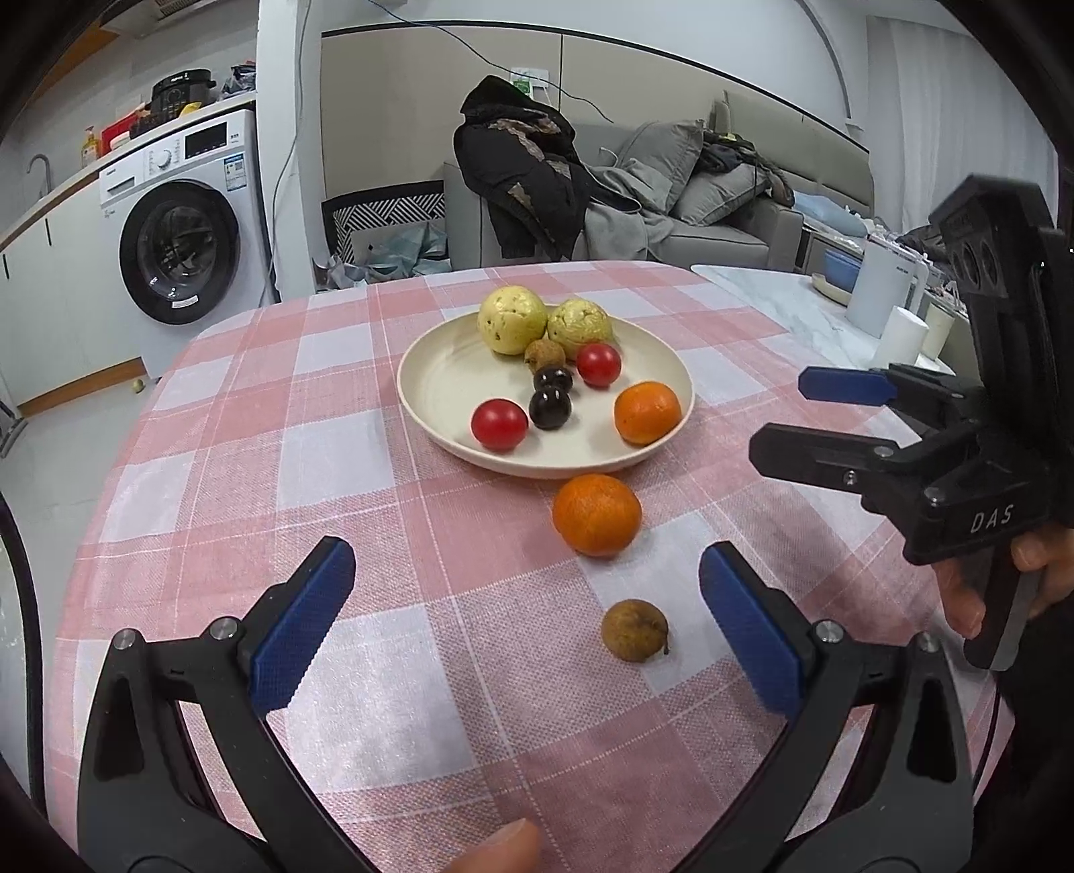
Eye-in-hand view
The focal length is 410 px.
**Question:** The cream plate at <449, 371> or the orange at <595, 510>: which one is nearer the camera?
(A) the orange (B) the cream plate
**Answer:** (A)

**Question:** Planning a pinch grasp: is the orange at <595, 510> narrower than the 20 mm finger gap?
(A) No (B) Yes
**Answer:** (A)

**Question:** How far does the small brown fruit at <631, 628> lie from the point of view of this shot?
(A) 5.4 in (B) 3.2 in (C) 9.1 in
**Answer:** (A)

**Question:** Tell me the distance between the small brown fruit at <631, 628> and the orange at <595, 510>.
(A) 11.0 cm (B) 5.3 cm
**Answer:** (B)

